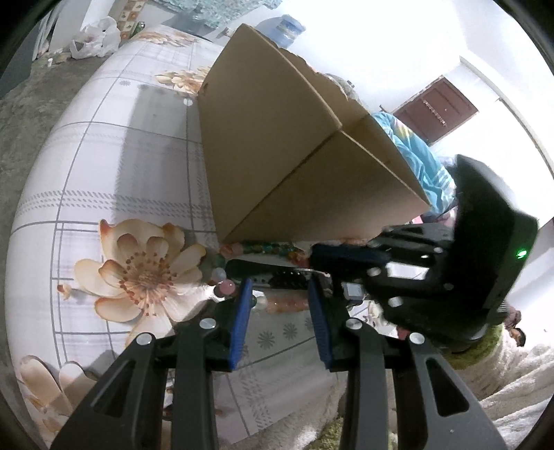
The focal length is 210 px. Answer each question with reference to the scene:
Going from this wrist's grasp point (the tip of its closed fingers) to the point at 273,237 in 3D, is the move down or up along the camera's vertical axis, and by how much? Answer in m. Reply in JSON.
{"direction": "up", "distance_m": 0.032}

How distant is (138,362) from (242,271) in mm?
104

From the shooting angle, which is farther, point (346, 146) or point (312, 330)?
point (312, 330)

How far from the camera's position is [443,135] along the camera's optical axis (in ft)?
6.207

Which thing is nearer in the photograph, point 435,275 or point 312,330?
point 435,275

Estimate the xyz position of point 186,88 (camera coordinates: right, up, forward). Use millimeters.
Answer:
(-119, 191, 213)

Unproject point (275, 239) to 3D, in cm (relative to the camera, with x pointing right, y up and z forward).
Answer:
(-0.2, -0.5, 18.0)

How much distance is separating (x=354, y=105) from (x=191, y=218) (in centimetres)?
34.8

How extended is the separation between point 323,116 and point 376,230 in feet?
0.737

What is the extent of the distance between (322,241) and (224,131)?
0.499ft

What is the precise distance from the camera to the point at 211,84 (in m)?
0.189

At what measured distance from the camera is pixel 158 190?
0.136 meters

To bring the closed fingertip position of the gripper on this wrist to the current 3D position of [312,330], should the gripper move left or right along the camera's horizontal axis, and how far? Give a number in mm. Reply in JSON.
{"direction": "right", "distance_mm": 30}

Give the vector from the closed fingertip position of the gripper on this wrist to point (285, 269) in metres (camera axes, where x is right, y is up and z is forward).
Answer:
(0.006, 0.006, 0.042)

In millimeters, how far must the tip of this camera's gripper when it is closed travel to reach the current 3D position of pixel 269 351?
50

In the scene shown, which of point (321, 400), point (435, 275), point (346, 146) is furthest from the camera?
point (321, 400)

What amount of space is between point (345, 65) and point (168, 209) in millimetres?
2523

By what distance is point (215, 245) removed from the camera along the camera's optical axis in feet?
0.496

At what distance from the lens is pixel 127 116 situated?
0.452 feet

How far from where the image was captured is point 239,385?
0.111m

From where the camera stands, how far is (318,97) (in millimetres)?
85

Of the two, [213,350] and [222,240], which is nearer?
[213,350]

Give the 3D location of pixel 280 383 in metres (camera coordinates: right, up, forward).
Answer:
(0.002, -0.109, 0.128)

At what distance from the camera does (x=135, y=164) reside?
0.130 m

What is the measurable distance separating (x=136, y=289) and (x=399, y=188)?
195mm

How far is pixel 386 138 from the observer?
1.076 feet

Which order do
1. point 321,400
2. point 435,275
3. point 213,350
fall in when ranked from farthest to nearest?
point 321,400 > point 435,275 > point 213,350
